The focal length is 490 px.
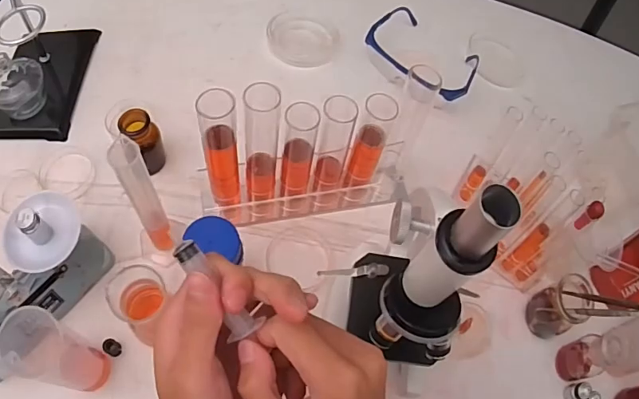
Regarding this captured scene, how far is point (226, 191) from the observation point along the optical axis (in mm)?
466

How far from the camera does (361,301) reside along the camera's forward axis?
394mm

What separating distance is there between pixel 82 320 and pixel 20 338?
69 mm

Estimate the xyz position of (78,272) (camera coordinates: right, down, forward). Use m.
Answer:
(-0.236, 0.073, 0.438)

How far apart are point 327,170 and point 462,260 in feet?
0.812

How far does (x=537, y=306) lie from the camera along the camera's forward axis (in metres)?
0.497

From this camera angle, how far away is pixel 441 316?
0.325m

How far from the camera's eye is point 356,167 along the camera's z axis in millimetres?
494

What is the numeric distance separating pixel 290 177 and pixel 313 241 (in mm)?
77

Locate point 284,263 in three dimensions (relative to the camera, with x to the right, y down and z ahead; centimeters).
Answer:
(-3.5, 6.4, 49.3)

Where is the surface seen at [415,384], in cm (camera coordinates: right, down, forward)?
(9.9, 17.3, 44.2)

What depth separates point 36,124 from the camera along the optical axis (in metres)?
0.535

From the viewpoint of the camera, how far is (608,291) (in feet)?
1.656

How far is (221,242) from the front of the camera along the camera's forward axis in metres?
0.394

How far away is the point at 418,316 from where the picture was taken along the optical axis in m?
0.325
